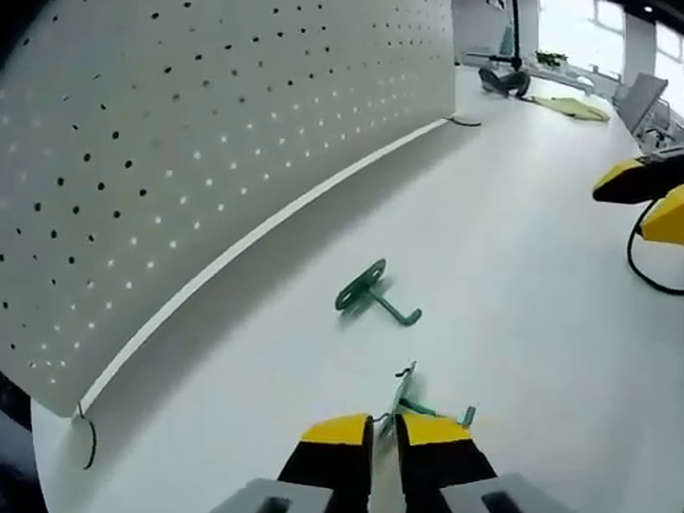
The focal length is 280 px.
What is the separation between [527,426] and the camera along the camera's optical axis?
9.9cm

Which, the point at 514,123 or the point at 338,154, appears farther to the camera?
the point at 514,123

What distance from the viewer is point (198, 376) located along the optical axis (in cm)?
16.4

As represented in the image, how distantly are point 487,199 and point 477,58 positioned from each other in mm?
2164

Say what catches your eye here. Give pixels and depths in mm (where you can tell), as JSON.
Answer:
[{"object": "green wire hook", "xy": [416, 408]}, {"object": "long white table", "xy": [531, 289], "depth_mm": 159}, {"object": "black cable", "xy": [643, 277]}]

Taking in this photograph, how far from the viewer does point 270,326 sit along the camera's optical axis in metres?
0.184

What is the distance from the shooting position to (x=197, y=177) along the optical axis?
198mm

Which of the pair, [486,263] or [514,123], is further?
[514,123]

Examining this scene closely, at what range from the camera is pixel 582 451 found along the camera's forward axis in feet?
0.248

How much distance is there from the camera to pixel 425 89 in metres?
0.363

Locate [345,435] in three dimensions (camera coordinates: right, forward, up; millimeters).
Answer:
(-1, 80, -60)

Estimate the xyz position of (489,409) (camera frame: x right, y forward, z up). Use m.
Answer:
(0.074, 0.113, -0.078)

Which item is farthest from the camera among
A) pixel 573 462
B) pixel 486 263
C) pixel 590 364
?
pixel 486 263

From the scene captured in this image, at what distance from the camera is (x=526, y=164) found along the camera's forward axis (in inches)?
11.44

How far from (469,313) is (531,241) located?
0.096 metres

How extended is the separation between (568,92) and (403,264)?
137.9cm

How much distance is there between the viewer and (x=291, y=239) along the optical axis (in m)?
0.251

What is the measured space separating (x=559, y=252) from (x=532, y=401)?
131 millimetres
